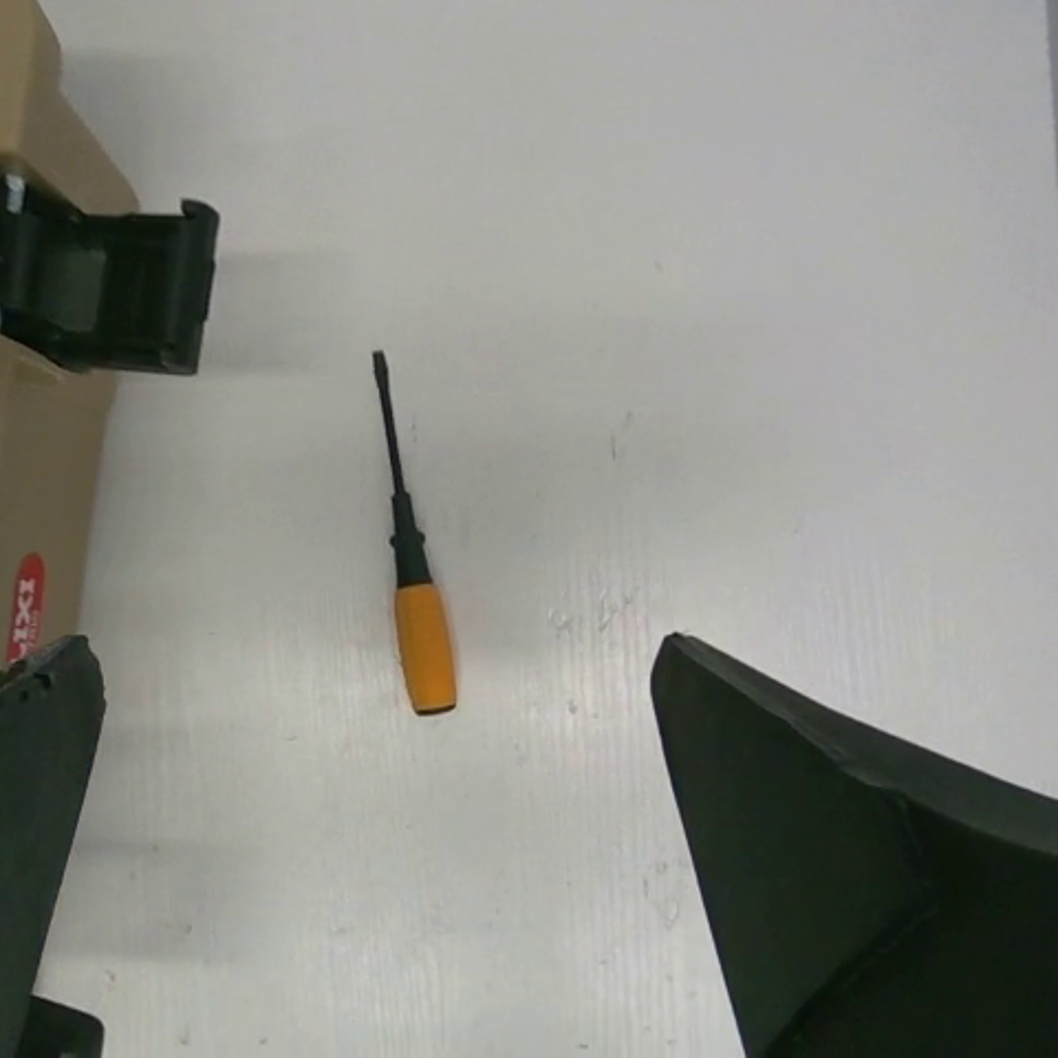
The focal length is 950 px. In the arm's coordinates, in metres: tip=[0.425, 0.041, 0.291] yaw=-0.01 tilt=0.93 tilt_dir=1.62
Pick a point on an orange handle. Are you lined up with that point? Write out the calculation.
Orange handle: at (428, 666)
Spot straight below the gripper: (447, 602)
Gap right in the image ≈ -0.008 m
Gap up in the image ≈ -0.027 m
Image right, in the arm's axes = (cos(yaw), sin(yaw)) = (cos(-0.01), sin(-0.01)) = (1.000, -0.010)
Image up, in the arm's axes = (-sin(yaw), cos(yaw)) = (0.010, 1.000)
Move = gap right × image right + gap up × image up = -0.008 × (1.000, -0.010) + (-0.027) × (0.010, 1.000) = (-0.008, -0.027) m
New position = tip + move = (0.425, 0.041) + (-0.008, -0.027) = (0.417, 0.014) m
Length of the move = √((-0.008)² + (-0.027)²) = 0.028 m
Lined up (within 0.02 m)? 0.028 ≥ 0.02, so no
